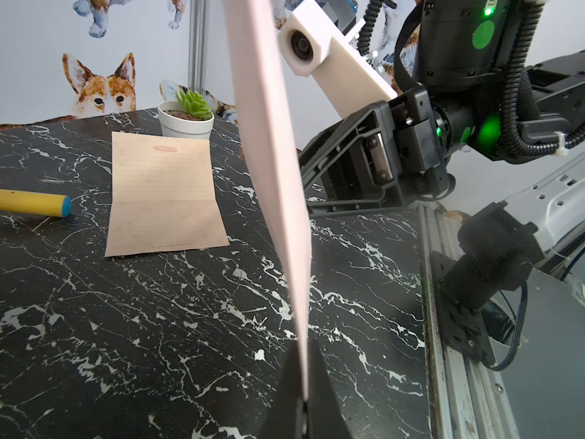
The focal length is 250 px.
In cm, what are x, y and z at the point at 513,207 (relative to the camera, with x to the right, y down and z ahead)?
(29.2, -1.5, 30.7)

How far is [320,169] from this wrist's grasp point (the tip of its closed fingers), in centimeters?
9.3

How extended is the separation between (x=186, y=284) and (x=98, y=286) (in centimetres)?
8.1

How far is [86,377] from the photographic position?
0.207 m

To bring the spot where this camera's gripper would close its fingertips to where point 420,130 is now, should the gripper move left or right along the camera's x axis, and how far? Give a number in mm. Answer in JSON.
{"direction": "right", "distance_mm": 67}

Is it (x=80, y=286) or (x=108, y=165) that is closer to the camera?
(x=80, y=286)

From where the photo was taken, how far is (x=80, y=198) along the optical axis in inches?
13.58

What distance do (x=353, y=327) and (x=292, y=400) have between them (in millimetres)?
266

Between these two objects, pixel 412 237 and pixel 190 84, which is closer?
pixel 412 237

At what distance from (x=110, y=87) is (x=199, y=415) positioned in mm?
632

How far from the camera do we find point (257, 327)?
0.900 feet

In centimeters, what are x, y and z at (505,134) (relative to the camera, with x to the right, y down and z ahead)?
(16.1, -6.0, 17.4)

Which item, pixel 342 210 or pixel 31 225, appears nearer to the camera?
pixel 342 210

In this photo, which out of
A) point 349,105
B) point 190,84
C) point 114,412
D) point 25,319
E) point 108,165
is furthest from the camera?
point 190,84

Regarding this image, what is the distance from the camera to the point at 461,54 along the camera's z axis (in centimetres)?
15.8

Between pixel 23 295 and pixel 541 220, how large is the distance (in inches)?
21.63

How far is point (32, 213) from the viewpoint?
0.292 metres

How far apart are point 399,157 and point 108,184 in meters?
0.409

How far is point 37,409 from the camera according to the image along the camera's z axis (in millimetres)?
188

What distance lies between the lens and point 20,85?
16.94 inches

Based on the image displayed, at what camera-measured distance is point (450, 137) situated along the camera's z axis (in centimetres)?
17.4

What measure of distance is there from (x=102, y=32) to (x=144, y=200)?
1.267 feet

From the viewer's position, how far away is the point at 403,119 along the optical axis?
0.144 m

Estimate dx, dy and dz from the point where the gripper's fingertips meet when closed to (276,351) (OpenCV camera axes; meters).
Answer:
(-0.021, 0.080, 0.164)

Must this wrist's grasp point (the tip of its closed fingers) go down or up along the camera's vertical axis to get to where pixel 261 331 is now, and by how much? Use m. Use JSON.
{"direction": "down", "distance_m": 0.065}

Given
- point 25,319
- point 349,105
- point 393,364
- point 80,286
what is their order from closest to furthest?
1. point 349,105
2. point 25,319
3. point 80,286
4. point 393,364

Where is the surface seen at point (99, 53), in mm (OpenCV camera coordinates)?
(-389, -315, 513)
